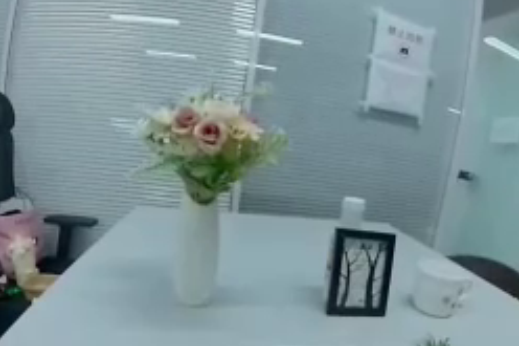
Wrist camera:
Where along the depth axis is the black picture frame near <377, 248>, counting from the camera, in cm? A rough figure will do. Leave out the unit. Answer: 55
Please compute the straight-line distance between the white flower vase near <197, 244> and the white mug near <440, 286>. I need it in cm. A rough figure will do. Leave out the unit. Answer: 43
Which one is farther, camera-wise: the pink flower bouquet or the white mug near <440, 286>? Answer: white mug
